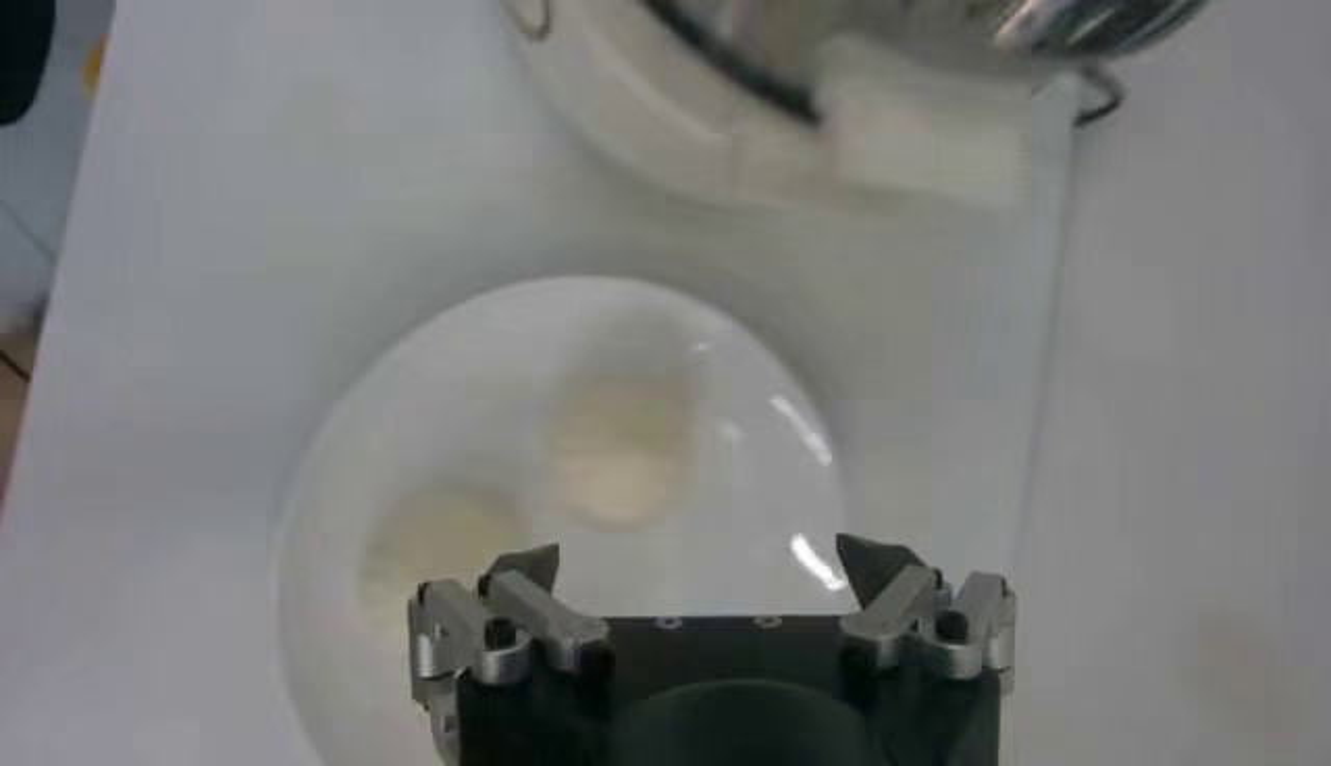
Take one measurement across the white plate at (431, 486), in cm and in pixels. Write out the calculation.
True span ≈ 30.7 cm
Edges: (278, 597), (806, 400)
Apparent span = √((806 - 278)² + (597 - 400)²) = 564 px
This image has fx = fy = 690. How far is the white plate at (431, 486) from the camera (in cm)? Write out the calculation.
Distance from the camera = focal length × true span / apparent span = 690 × 30.7 / 564 = 37.6 cm
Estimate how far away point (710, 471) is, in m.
0.420
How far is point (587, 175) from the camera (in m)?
0.399
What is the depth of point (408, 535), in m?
0.360
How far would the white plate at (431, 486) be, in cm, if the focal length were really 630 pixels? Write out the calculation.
Distance from the camera = focal length × true span / apparent span = 630 × 30.7 / 564 = 34.3 cm
